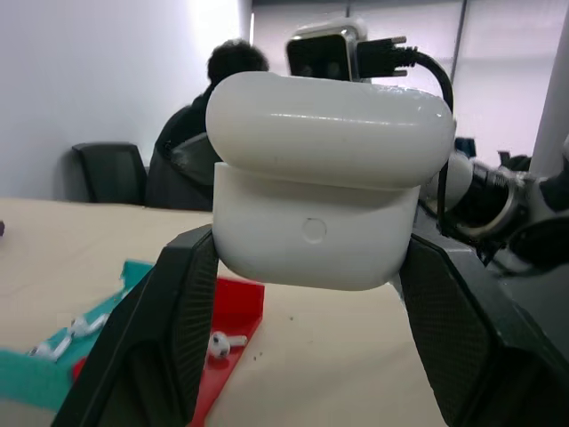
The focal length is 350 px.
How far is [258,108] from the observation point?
0.239 ft

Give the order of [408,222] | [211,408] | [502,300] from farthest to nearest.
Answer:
[211,408] → [408,222] → [502,300]

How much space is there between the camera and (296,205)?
0.08m

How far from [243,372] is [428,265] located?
21.7 centimetres

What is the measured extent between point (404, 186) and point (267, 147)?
31mm

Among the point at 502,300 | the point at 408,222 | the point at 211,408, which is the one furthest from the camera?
the point at 211,408

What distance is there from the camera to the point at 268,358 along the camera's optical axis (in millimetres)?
276

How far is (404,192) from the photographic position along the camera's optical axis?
0.269 ft

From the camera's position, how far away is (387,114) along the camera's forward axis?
0.07 metres

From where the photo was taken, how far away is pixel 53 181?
919 mm

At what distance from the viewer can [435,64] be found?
19.7 centimetres

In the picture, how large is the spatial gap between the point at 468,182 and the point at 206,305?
27.1 centimetres

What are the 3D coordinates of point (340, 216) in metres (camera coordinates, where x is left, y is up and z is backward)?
(-0.014, -0.001, -0.083)

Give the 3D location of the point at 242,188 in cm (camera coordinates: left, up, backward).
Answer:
(1.0, 0.6, -8.4)

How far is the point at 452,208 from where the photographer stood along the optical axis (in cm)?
30.2

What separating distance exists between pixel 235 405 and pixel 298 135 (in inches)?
8.29

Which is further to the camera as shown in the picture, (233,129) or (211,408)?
(211,408)

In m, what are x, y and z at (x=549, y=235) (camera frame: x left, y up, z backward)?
(-0.226, -0.018, -0.292)

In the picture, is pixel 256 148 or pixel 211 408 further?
pixel 211 408

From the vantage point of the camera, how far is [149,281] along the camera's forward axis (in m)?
0.07

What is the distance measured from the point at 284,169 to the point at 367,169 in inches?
0.69

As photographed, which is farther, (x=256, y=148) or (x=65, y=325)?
(x=65, y=325)
